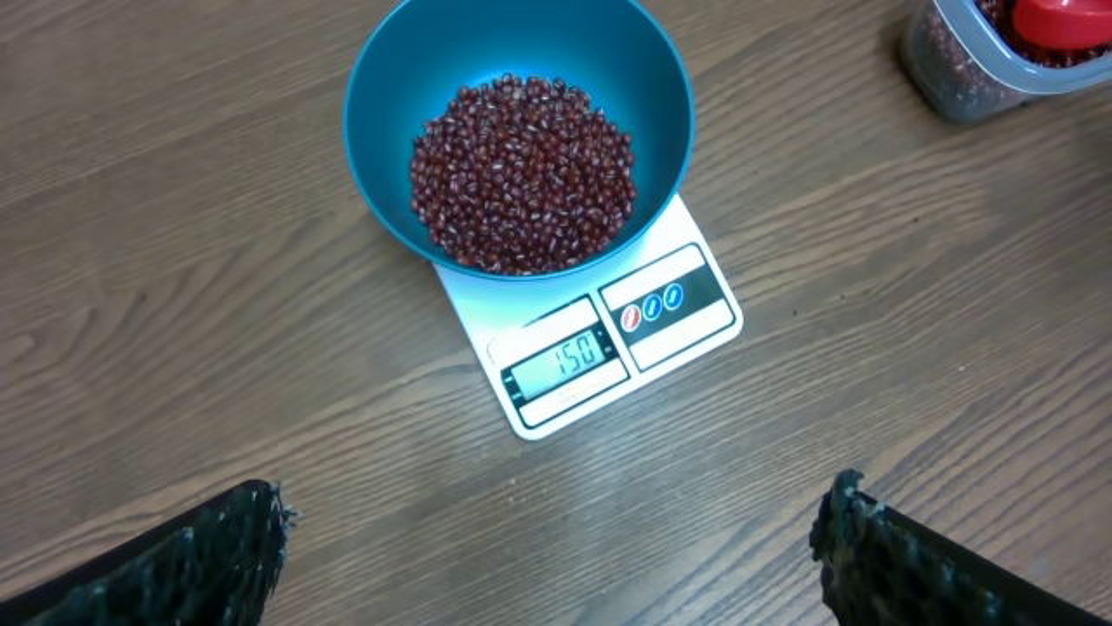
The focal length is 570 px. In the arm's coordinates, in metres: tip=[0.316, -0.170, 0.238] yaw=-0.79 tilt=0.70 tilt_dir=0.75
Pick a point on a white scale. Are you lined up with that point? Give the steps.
White scale: at (669, 322)
Spot straight below the gripper: (544, 470)
Offset right in the picture ≈ 0.072 m
Offset up in the picture ≈ 0.086 m
Picture right, in the arm's axes = (cos(yaw), sin(yaw)) = (cos(-0.79), sin(-0.79)) = (0.704, -0.710)
Picture up, in the arm's axes = (-sin(yaw), cos(yaw)) = (0.710, 0.704)
Move = offset right * picture right + offset up * picture up = 0.072 * (0.704, -0.710) + 0.086 * (0.710, 0.704) = (0.112, 0.009) m
Goal = tip + move = (0.316, -0.170) + (0.112, 0.009) = (0.428, -0.161) m
Distance to move = sqrt(0.112^2 + 0.009^2) = 0.112 m
Lined up (within 0.02 m)? 0.112 >= 0.02, so no
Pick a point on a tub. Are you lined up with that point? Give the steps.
Tub: at (956, 79)
Spot straight below the gripper: (544, 470)
Offset right in the picture ≈ 0.252 m
Offset up in the picture ≈ 0.237 m
Picture right, in the arm's axes = (cos(yaw), sin(yaw)) = (cos(-0.79), sin(-0.79)) = (0.704, -0.710)
Picture up, in the arm's axes = (-sin(yaw), cos(yaw)) = (0.710, 0.704)
Move = offset right * picture right + offset up * picture up = 0.252 * (0.704, -0.710) + 0.237 * (0.710, 0.704) = (0.346, -0.012) m
Goal = tip + move = (0.316, -0.170) + (0.346, -0.012) = (0.662, -0.182) m
Distance to move = sqrt(0.346^2 + (-0.012)^2) = 0.346 m
Lined up (within 0.02 m)? 0.346 >= 0.02, so no
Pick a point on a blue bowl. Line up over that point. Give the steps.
Blue bowl: at (374, 105)
Spot straight below the gripper: (544, 470)
Offset right in the picture ≈ -0.091 m
Offset up in the picture ≈ 0.182 m
Picture right, in the arm's axes = (cos(yaw), sin(yaw)) = (cos(-0.79), sin(-0.79)) = (0.704, -0.710)
Picture up, in the arm's axes = (-sin(yaw), cos(yaw)) = (0.710, 0.704)
Move = offset right * picture right + offset up * picture up = -0.091 * (0.704, -0.710) + 0.182 * (0.710, 0.704) = (0.065, 0.193) m
Goal = tip + move = (0.316, -0.170) + (0.065, 0.193) = (0.381, 0.023) m
Distance to move = sqrt(0.065^2 + 0.193^2) = 0.204 m
Lined up already (within 0.02 m)? 0.204 >= 0.02, so no
